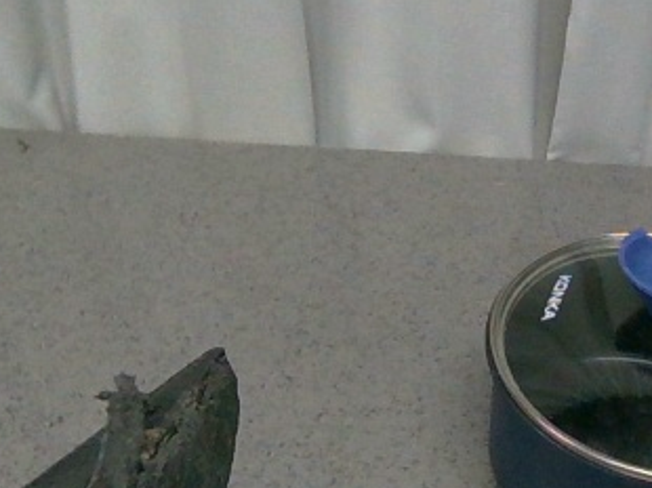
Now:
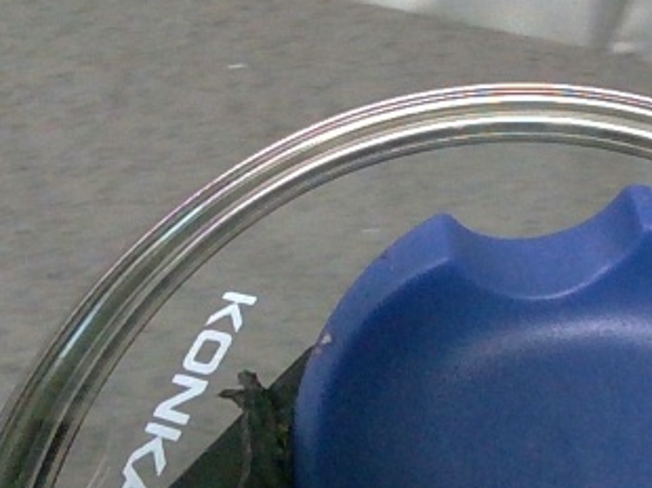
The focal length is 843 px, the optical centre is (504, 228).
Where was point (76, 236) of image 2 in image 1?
[259, 275]
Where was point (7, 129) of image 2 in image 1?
[201, 233]
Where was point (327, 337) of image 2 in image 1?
moved
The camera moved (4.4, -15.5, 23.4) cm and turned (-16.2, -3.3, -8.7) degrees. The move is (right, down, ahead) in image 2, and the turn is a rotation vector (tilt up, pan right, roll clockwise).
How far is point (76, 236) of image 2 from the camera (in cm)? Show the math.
Match in image 1: (259, 275)
Lens distortion: small
With the camera's turn undone = (259, 275) rotated by (16.2, 3.3, 8.7) degrees = (318, 0)
Shift in x = 318 - 76 = 242 px
Pixels from centre = 318 - 504 = -186 px
Depth = (focal length · move right - pixels from centre · move ahead) / shift = (843 · 4.4 - (-186) · 23.4) / 242 = (3709.2 - (-4352.4)) / 242 = 8061.6 / 242 = 33.3 cm
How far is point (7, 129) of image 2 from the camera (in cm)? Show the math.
Match in image 1: (201, 233)
Lens distortion: small
With the camera's turn undone = (201, 233) rotated by (16.2, 3.3, 8.7) degrees = (263, -53)
Shift in x = 263 - 7 = 256 px
Pixels from centre = 263 - 504 = -241 px
Depth = (focal length · move right - pixels from centre · move ahead) / shift = (843 · 4.4 - (-241) · 23.4) / 256 = (3709.2 - (-5639.4)) / 256 = 9348.6 / 256 = 36.5 cm
